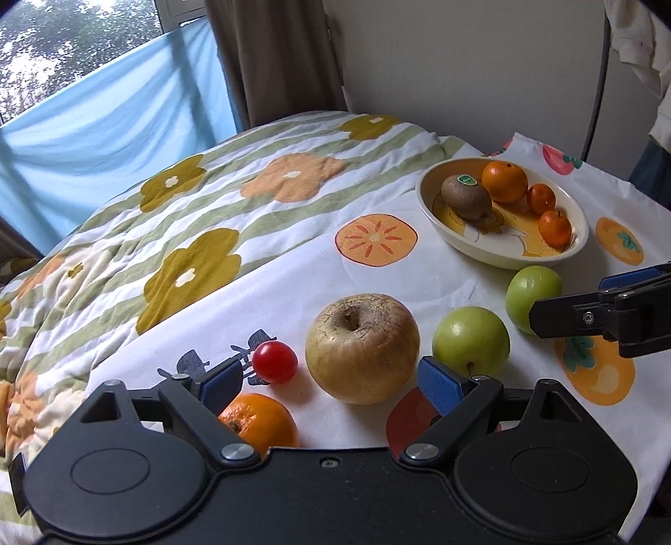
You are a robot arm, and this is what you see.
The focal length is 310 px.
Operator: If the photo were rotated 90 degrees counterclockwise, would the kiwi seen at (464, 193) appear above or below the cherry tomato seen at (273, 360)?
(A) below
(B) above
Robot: B
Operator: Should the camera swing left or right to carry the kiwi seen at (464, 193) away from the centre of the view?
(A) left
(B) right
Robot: A
